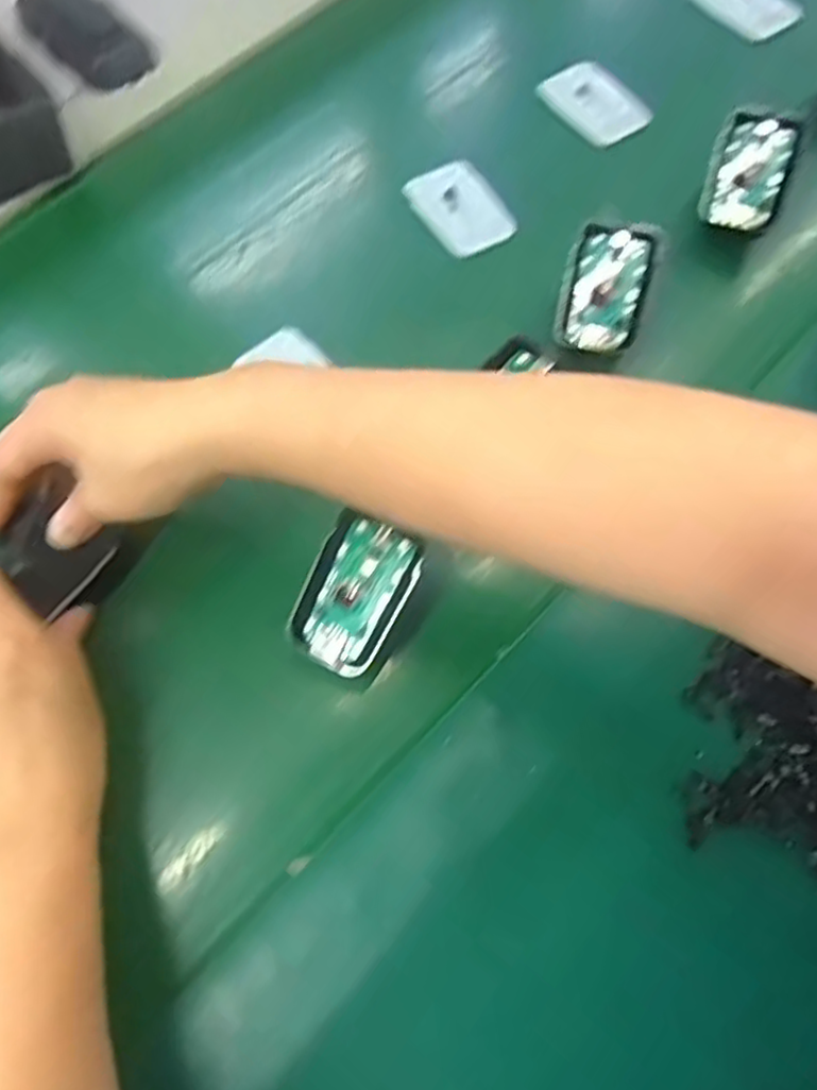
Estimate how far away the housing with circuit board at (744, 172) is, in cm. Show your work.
Edges: (767, 112), (730, 232)
True span ≈ 7.3 cm
Apparent span = √((767 − 730)² + (232 − 112)²) = 126 px
Focal length ≈ 730 px
Depth = focal length × true span ÷ apparent span = 730 × 7.3 ÷ 126 = 42.3 cm
